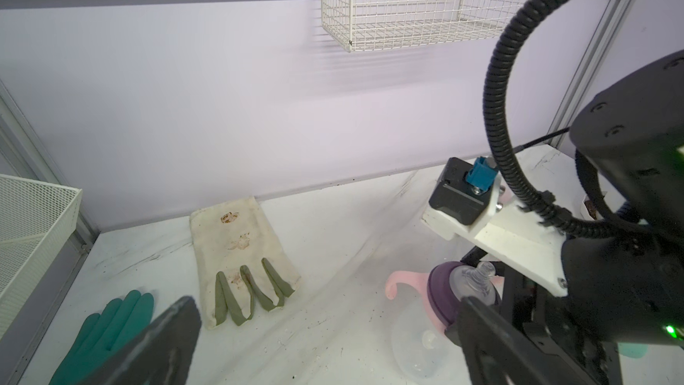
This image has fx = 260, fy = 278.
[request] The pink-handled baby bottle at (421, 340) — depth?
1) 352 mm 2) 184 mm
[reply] 1)
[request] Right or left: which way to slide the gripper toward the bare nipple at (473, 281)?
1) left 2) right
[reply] 2)
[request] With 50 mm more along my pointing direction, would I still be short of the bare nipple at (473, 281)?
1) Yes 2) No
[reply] 1)
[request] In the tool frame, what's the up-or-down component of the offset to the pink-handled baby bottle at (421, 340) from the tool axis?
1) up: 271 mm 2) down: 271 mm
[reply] 2)
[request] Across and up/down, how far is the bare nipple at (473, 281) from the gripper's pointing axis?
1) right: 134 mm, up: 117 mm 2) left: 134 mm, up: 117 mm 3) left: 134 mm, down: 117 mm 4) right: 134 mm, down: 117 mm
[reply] 4)
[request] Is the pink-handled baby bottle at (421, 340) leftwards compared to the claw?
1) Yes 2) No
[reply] 2)
